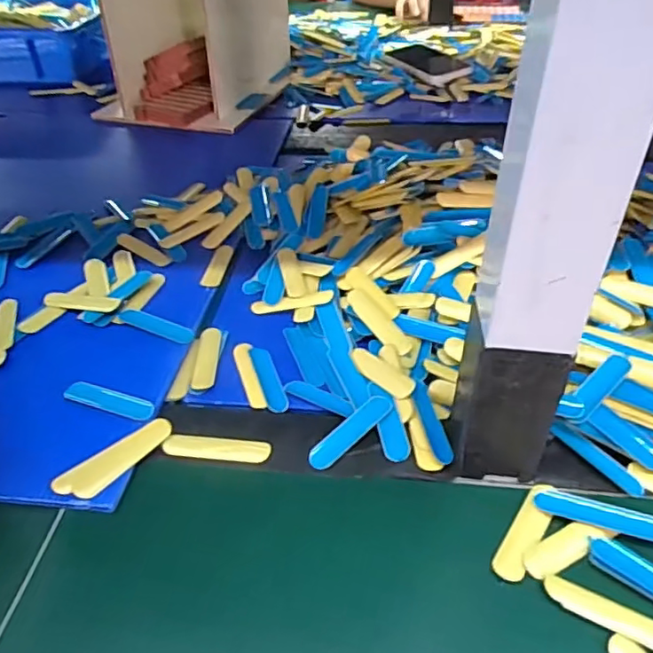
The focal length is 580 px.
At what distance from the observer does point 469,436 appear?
301mm

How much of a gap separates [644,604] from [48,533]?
0.294 m

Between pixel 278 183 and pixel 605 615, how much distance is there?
17.13 inches

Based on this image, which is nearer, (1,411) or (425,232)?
(1,411)

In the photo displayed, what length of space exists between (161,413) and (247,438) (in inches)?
2.26

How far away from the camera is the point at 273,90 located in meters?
0.827

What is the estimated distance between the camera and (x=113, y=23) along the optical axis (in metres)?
0.735

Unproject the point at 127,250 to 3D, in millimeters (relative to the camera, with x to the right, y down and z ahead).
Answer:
(-174, -66, 508)

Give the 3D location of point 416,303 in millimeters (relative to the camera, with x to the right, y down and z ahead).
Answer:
(64, -16, 413)

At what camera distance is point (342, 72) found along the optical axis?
0.855 meters

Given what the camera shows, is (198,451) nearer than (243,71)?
Yes

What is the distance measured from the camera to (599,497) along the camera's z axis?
309 millimetres

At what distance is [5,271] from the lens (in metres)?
0.487

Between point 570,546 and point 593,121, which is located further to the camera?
point 570,546

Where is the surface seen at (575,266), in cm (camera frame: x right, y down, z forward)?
(9.9, -2.4, 23.1)

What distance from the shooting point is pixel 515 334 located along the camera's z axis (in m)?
0.254

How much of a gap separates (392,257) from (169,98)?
0.500 metres

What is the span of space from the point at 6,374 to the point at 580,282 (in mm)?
363

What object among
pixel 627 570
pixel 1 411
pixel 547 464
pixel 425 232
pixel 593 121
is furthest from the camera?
pixel 425 232

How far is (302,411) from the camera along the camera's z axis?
1.204 feet

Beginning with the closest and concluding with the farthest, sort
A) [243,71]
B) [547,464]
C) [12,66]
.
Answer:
[547,464]
[243,71]
[12,66]

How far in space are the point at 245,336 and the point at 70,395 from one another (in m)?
0.122

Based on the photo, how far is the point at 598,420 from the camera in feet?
1.100
